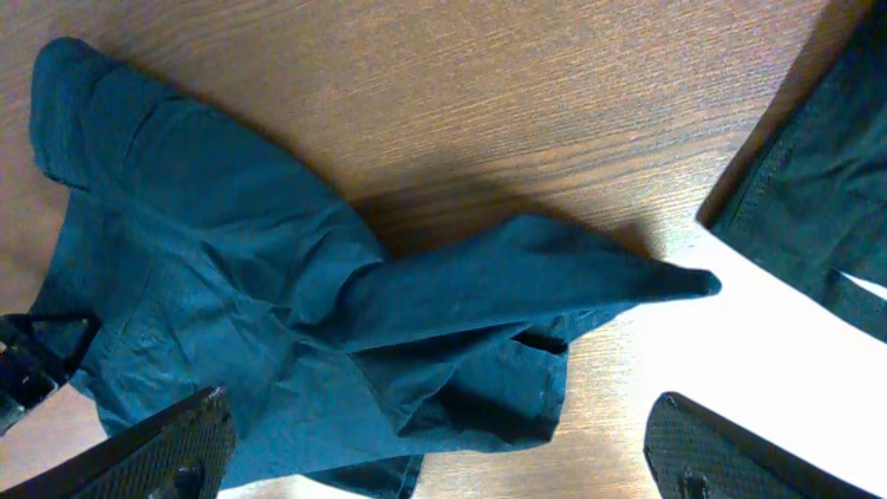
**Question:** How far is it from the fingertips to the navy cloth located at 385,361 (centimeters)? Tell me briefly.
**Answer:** 19.2 centimetres in a straight line.

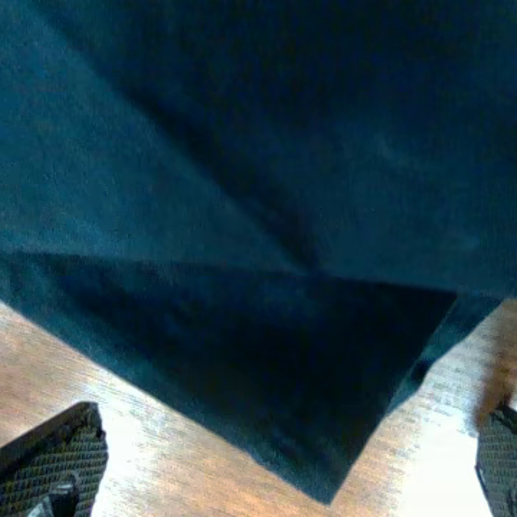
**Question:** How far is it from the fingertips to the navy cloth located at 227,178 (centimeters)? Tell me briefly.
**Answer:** 5.1 centimetres in a straight line.

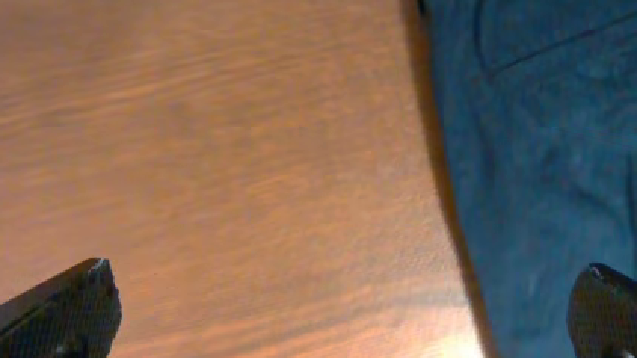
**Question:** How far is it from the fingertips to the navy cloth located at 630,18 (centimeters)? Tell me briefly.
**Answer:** 29.3 centimetres in a straight line.

